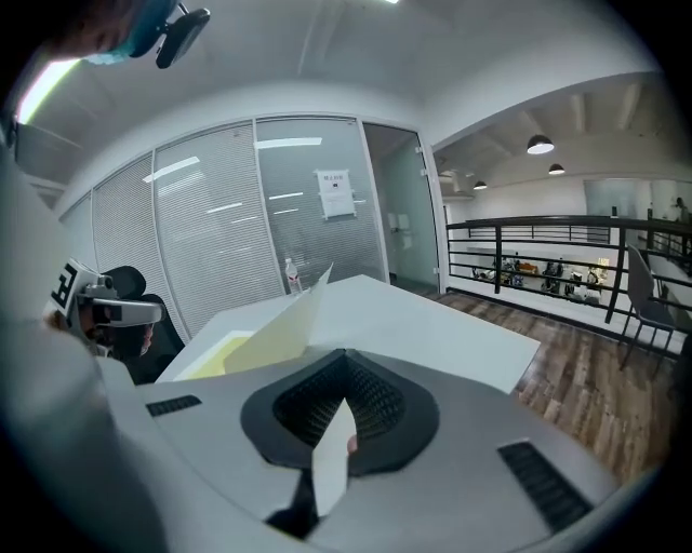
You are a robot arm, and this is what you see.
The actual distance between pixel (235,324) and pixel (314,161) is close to 1.50 metres.
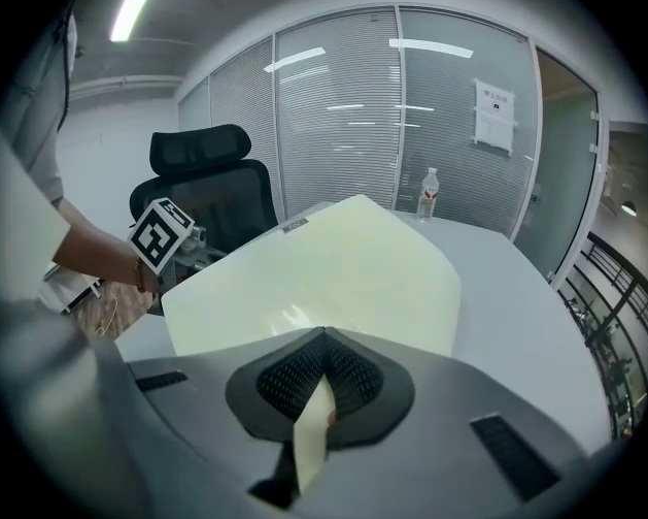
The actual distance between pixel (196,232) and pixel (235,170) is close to 0.43 metres.
